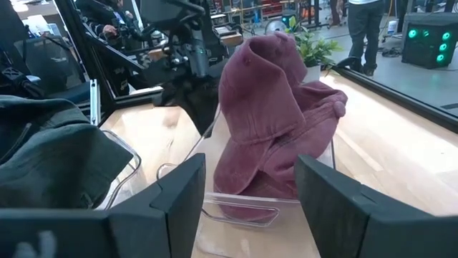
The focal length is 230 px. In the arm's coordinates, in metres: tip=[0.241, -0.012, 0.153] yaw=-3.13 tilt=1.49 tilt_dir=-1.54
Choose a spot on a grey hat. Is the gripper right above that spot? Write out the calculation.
Grey hat: at (49, 143)
Going straight down, the gripper lands: below the image
Gap right in the image: about -0.182 m
Gap up in the image: about 0.094 m
Image right, in the arm's axes = (cos(yaw), sin(yaw)) = (cos(-3.13), sin(-3.13)) = (-1.000, -0.012)
Image up, in the arm's axes = (-sin(yaw), cos(yaw)) = (0.012, -1.000)
Move = gap right * image right + gap up * image up = -0.182 * (-1.000, -0.012) + 0.094 * (0.012, -1.000) = (0.183, -0.092) m
New position = tip + move = (0.241, -0.012) + (0.183, -0.092) = (0.424, -0.104) m
Distance to move = sqrt(0.183^2 + (-0.092)^2) = 0.205 m
Lined up (within 0.02 m)? 0.205 >= 0.02, so no
